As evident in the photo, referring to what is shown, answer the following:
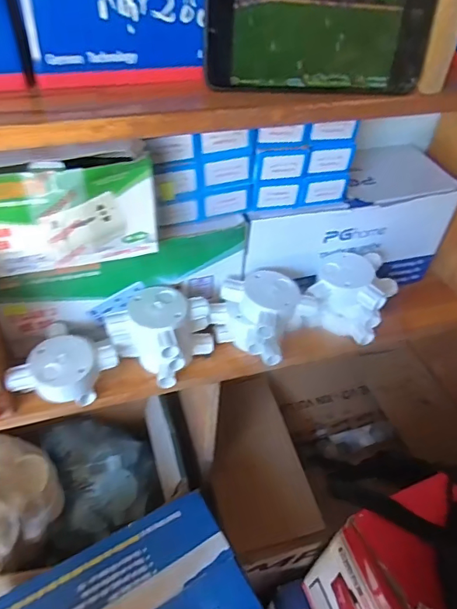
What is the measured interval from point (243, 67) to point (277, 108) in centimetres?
4.1

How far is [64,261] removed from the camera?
42.6 centimetres

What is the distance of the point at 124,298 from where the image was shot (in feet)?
1.70

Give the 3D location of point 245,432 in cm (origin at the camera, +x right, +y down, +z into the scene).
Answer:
(2.9, 22.4, 80.8)

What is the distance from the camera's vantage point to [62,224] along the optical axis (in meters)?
0.39

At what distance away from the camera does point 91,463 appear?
0.73 meters

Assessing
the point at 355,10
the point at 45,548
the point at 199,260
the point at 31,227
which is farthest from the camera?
the point at 45,548

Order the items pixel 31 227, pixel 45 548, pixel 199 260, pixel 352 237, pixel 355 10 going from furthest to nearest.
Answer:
pixel 45 548 > pixel 352 237 > pixel 199 260 > pixel 31 227 > pixel 355 10

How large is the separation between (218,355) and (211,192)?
0.20 m

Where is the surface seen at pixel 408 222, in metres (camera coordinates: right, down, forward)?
(0.224, -0.102, 0.594)

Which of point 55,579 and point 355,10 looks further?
point 55,579

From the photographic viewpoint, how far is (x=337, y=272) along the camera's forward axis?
554 mm

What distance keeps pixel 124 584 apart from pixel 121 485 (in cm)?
20.6

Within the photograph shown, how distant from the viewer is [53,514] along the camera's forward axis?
651mm

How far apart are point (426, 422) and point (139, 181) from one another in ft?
2.22

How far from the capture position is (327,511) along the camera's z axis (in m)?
0.69

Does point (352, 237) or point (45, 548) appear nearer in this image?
point (352, 237)

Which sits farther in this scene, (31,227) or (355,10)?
(31,227)

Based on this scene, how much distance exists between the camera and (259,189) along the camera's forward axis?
1.639ft

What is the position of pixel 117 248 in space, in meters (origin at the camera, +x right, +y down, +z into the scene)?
(-0.106, -0.053, 0.441)

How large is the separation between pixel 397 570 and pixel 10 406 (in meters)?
0.43

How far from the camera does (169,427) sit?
0.73 metres

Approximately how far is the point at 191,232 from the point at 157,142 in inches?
4.12
